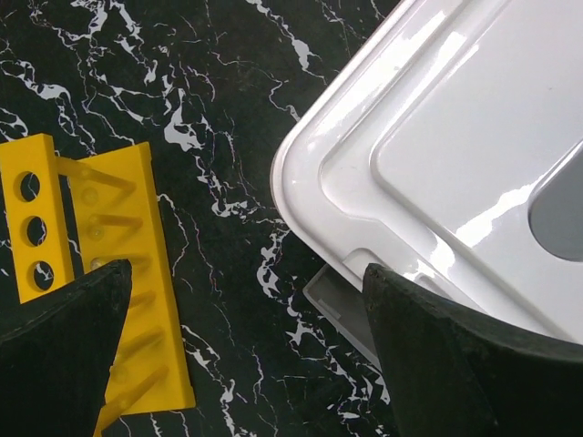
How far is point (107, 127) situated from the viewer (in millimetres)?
349

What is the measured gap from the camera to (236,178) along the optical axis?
337mm

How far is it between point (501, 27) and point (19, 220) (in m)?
0.299

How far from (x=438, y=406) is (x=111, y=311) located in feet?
0.322

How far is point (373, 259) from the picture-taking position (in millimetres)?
170

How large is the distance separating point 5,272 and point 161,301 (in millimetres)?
172

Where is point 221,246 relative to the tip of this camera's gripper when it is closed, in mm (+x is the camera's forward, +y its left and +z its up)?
(188, 43, -5)

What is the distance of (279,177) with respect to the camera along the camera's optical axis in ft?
0.589

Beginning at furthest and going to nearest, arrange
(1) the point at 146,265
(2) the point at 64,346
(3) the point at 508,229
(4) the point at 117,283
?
(1) the point at 146,265 → (3) the point at 508,229 → (4) the point at 117,283 → (2) the point at 64,346

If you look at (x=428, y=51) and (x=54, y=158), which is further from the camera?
(x=54, y=158)

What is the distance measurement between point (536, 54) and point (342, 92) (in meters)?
0.077

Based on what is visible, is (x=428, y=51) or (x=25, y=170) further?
(x=25, y=170)

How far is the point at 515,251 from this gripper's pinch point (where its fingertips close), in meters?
0.107

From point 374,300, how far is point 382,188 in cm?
5.3

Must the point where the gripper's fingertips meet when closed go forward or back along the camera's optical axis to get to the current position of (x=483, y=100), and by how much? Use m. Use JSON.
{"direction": "forward", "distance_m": 0.020}

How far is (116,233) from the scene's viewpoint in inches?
12.99

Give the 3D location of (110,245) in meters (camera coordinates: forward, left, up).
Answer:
(0.330, 0.159, -0.024)

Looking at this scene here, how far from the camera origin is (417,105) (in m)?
0.170

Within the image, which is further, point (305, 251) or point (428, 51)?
point (305, 251)

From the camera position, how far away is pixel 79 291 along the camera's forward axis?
10.2 centimetres

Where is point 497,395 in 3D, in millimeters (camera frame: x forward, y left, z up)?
(72, -36, -31)

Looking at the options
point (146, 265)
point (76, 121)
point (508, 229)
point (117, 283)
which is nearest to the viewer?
point (117, 283)

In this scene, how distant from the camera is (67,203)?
1.148ft

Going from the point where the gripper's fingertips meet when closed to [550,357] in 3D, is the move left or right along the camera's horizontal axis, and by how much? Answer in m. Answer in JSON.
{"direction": "right", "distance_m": 0.058}

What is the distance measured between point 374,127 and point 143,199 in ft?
0.744

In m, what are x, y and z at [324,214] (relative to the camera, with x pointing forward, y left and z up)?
(0.172, -0.014, 0.002)

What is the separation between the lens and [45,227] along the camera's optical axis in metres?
0.274
